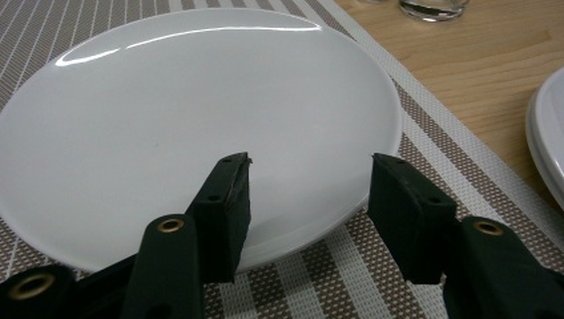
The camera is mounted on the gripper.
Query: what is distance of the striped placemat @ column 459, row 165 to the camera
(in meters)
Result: Around 0.197 m.
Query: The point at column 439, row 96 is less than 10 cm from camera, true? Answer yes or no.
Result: No
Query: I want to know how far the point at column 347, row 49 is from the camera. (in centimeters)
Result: Close to 23.2 cm.
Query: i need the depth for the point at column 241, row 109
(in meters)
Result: Somewhere near 0.219 m.
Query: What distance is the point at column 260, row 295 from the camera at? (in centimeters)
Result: Its depth is about 13.1 cm.
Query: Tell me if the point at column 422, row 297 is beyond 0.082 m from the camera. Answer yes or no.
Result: Yes
